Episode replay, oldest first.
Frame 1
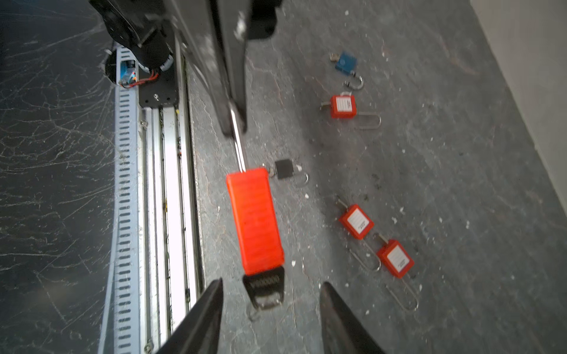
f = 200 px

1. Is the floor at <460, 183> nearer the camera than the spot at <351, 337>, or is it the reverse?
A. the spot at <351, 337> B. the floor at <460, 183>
A. the spot at <351, 337>
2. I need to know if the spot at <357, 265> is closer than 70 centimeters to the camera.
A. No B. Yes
B. Yes
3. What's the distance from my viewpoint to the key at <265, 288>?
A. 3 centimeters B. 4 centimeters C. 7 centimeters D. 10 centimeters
D. 10 centimeters
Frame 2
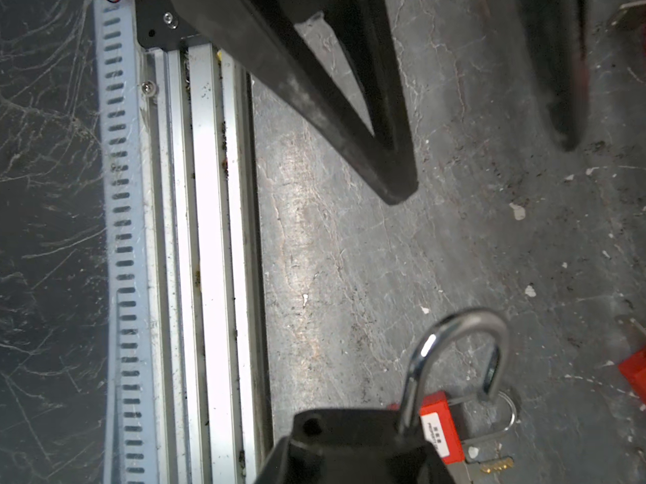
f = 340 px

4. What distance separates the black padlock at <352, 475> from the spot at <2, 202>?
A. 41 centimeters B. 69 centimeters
A. 41 centimeters
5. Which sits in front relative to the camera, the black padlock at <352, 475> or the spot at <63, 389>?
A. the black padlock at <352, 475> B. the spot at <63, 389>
A. the black padlock at <352, 475>
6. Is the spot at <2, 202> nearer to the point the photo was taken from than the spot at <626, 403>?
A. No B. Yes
A. No
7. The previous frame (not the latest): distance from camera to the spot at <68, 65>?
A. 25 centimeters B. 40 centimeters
B. 40 centimeters
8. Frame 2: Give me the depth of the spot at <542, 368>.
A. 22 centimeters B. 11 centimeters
A. 22 centimeters
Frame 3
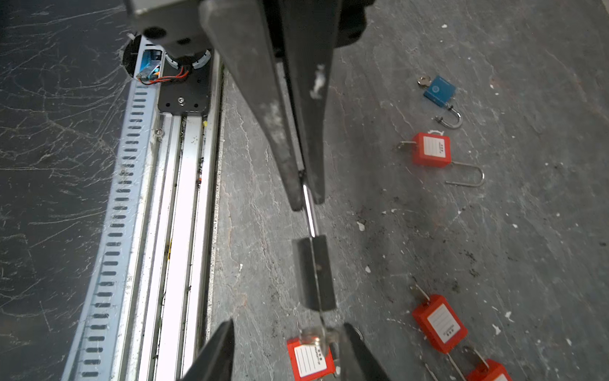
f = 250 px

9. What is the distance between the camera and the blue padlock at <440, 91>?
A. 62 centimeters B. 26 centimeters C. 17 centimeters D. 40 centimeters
D. 40 centimeters
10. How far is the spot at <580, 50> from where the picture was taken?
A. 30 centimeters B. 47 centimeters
B. 47 centimeters
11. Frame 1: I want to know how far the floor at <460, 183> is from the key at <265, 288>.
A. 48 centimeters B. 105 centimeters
A. 48 centimeters
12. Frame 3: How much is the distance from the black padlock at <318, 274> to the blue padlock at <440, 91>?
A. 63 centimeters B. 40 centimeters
B. 40 centimeters
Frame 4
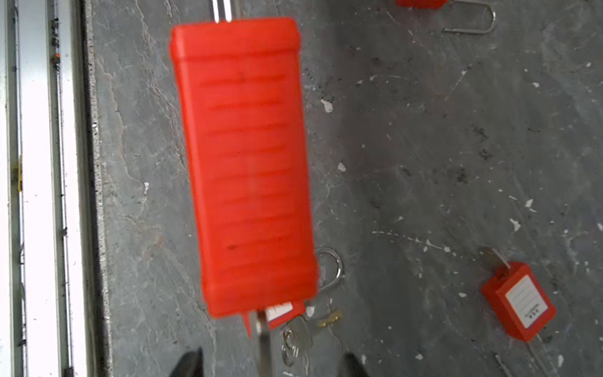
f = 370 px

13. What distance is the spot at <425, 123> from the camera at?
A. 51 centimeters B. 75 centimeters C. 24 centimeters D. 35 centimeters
D. 35 centimeters
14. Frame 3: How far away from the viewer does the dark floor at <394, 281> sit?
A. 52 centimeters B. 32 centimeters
B. 32 centimeters
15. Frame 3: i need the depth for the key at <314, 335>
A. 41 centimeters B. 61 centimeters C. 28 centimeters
C. 28 centimeters
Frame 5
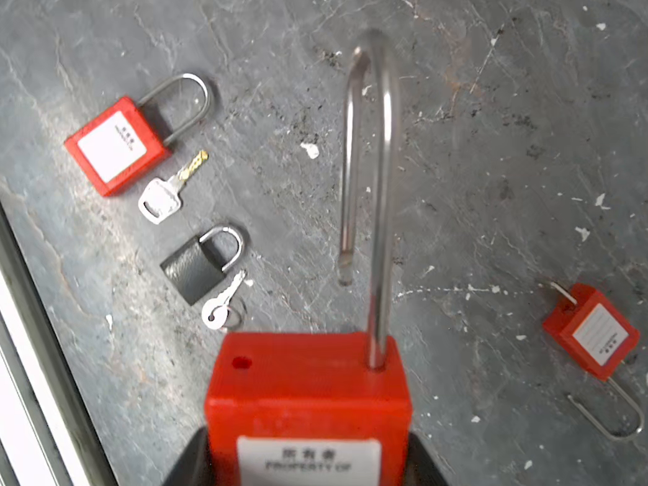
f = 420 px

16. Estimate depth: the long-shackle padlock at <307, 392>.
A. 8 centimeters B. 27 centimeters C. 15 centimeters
A. 8 centimeters
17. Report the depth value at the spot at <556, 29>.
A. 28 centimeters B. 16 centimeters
A. 28 centimeters
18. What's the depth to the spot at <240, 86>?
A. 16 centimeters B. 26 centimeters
B. 26 centimeters
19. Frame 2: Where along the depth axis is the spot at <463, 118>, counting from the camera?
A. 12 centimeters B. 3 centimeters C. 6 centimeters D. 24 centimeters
D. 24 centimeters
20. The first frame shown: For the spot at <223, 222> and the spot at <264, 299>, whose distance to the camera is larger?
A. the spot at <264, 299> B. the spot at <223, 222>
B. the spot at <223, 222>
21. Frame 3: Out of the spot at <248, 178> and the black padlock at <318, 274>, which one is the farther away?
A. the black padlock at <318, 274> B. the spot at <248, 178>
B. the spot at <248, 178>
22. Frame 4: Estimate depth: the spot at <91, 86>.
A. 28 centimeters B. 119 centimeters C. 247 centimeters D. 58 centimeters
A. 28 centimeters
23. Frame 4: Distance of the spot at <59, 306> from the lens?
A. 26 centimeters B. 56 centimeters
A. 26 centimeters
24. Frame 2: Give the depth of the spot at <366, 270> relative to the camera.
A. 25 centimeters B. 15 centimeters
A. 25 centimeters
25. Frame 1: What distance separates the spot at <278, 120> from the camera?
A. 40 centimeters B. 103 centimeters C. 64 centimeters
A. 40 centimeters
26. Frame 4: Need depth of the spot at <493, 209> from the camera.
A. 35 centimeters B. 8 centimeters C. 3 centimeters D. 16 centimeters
A. 35 centimeters
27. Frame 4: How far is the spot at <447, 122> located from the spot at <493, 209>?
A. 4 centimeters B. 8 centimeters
B. 8 centimeters
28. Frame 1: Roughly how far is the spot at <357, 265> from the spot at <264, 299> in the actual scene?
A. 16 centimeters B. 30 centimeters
B. 30 centimeters
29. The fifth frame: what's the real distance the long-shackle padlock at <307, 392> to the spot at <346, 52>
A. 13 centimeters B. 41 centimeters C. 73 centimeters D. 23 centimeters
D. 23 centimeters
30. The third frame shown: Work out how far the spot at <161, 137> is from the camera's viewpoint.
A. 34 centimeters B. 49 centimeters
A. 34 centimeters
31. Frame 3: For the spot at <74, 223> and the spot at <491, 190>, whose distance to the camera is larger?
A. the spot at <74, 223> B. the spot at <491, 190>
B. the spot at <491, 190>
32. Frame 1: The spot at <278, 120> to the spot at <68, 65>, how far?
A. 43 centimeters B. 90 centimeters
A. 43 centimeters
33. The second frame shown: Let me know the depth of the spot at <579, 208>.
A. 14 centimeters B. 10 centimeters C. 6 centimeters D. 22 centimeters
D. 22 centimeters
